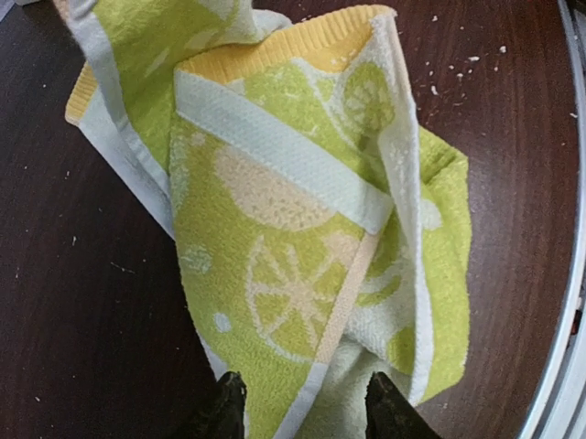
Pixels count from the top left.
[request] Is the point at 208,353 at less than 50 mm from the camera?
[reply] no
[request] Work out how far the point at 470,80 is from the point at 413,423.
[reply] Around 184 mm, point to point.
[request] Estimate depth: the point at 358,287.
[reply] The point at 358,287 sits about 113 mm away.
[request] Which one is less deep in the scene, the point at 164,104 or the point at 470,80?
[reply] It looks like the point at 164,104 is nearer.
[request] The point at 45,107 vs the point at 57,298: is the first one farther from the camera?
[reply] yes
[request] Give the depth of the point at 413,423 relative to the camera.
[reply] I'd estimate 60 mm.
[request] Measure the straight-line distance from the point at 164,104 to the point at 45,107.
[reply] 168 mm or so.
